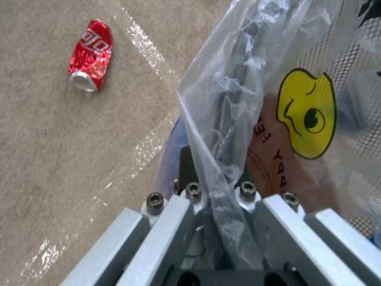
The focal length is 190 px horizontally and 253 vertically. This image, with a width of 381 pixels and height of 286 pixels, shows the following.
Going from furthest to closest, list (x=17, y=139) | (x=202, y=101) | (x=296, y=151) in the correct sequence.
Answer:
1. (x=17, y=139)
2. (x=296, y=151)
3. (x=202, y=101)

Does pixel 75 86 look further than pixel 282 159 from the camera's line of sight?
Yes

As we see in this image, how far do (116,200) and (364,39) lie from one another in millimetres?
390

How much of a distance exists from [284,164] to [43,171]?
0.423 meters

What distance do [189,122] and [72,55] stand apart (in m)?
0.429

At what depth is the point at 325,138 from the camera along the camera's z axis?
0.185 metres

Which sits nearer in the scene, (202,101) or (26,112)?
(202,101)

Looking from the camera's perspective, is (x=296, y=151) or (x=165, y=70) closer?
(x=296, y=151)

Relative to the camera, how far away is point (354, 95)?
157mm

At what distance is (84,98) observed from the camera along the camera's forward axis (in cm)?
43.4

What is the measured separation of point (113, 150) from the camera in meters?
0.410

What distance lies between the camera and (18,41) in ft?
1.477

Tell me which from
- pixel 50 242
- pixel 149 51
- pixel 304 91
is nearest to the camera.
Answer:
pixel 304 91

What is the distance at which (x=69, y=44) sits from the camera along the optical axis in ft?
1.539

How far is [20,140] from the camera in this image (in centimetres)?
38.5

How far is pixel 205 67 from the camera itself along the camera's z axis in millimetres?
116

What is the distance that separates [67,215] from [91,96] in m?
0.197

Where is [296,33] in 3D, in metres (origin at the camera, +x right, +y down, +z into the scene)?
(0.078, -0.061, 0.142)

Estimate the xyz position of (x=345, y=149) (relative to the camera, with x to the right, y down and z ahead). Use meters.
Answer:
(0.144, 0.005, 0.179)

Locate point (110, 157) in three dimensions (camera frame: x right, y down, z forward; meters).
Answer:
(-0.168, 0.022, 0.404)

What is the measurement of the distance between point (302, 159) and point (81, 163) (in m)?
0.388

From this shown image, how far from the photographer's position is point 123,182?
0.395 meters

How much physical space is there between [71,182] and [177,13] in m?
0.429
